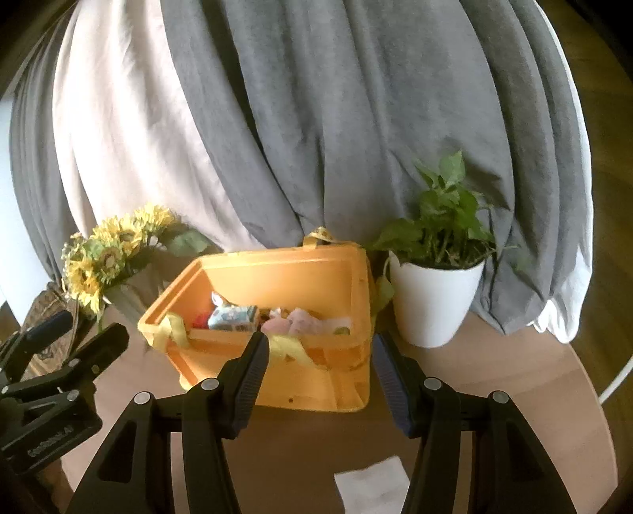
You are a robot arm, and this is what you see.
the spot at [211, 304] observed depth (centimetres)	41
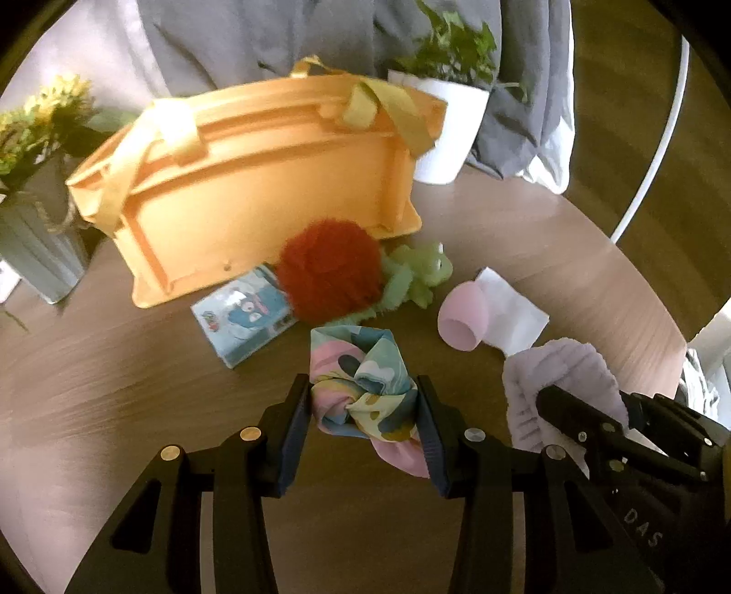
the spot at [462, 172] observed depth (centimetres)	41
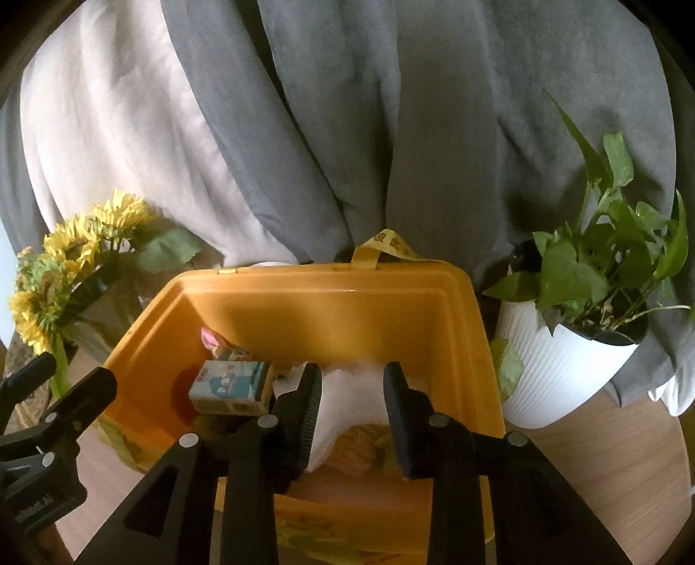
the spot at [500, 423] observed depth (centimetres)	10
